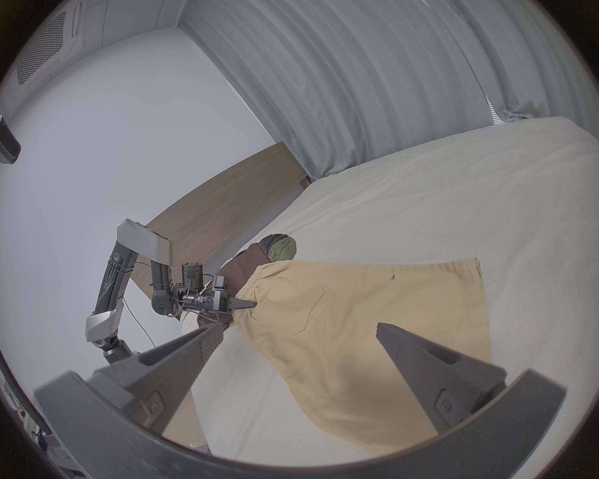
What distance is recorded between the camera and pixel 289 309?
32.5cm

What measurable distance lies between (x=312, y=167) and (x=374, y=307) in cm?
137.7

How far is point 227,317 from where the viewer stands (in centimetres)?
44.7

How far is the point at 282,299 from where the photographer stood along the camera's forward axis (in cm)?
35.4

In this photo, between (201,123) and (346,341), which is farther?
(201,123)

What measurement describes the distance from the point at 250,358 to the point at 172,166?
1.17 m

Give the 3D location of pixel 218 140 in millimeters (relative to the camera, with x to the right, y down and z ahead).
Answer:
(-612, -751, 1069)

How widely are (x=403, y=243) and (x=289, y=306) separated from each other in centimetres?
27.3

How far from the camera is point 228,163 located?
111.0 centimetres

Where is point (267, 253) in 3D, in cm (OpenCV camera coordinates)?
(-12.0, 5.4, 61.9)

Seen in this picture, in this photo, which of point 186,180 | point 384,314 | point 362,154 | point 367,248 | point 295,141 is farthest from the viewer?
point 295,141

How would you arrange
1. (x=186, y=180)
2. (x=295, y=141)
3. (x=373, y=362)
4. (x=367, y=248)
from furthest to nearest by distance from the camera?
(x=295, y=141) > (x=186, y=180) > (x=367, y=248) > (x=373, y=362)

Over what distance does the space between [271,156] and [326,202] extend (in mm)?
779

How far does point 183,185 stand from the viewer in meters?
0.91

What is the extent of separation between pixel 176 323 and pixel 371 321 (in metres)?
1.04

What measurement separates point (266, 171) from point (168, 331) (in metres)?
1.28

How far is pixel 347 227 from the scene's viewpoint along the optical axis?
1.658 feet

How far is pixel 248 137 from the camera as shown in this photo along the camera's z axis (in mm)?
1230

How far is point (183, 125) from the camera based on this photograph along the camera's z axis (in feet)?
2.97

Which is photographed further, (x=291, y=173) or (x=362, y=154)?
(x=291, y=173)

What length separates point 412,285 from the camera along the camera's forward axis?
223 millimetres

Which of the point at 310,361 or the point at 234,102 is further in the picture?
the point at 234,102

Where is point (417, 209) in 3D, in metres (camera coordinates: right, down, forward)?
(0.300, -0.076, 0.366)
